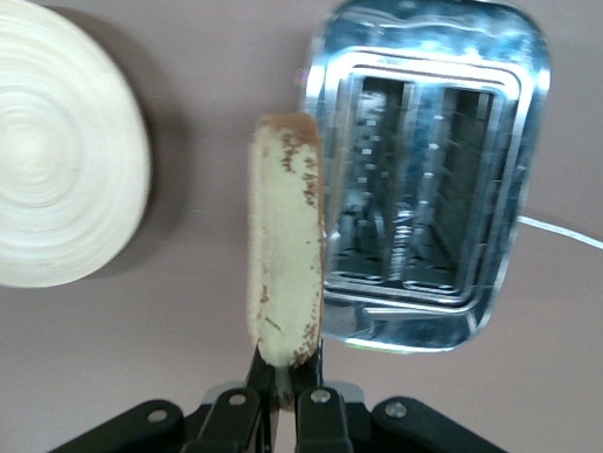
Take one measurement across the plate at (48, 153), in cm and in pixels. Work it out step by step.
Actual span ≈ 28.9 cm
Edges: (46, 8), (46, 286)
Apparent span = 286 - 8 = 278 px
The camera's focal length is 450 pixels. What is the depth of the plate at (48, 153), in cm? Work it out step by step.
Depth = focal length · actual span / apparent span = 450 · 28.9 / 278 = 46.8 cm
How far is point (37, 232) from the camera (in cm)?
50.0
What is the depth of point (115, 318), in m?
0.545
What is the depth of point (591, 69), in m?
0.441
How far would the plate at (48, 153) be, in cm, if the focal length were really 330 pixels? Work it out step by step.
Depth = focal length · actual span / apparent span = 330 · 28.9 / 278 = 34.3 cm
